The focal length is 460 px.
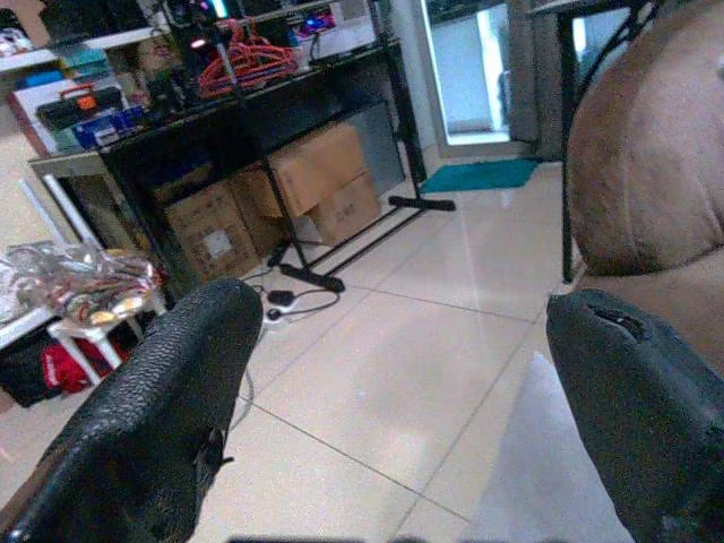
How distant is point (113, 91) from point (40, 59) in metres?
0.219

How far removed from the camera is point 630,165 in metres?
0.600

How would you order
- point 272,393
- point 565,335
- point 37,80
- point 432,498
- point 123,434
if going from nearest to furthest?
point 123,434
point 565,335
point 432,498
point 272,393
point 37,80

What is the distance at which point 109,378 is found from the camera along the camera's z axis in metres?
0.064

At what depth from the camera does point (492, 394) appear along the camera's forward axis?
102.1 centimetres

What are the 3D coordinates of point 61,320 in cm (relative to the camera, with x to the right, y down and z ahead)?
(-100.7, 16.1, 149.3)

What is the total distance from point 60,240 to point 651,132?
6.128 ft

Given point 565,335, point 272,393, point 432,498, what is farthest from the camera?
point 272,393

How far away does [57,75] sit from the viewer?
1.547 metres

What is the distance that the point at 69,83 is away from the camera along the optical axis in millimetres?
1563

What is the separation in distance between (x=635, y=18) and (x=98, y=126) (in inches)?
61.22

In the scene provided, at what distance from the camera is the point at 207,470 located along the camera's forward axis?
0.072m

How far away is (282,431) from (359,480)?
0.254 m

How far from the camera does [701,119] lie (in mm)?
613

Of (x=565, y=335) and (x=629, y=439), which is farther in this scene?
(x=565, y=335)

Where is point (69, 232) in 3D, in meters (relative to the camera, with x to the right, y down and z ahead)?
(-1.113, -0.146, 1.694)

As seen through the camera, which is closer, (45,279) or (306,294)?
(45,279)

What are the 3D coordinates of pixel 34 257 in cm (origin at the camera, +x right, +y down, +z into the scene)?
(-97.5, -4.2, 132.6)

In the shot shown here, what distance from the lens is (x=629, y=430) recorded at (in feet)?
0.240

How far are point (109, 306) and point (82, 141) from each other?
0.583m

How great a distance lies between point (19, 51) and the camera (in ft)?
5.333

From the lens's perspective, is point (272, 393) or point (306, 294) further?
point (306, 294)

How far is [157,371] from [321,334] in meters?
1.344
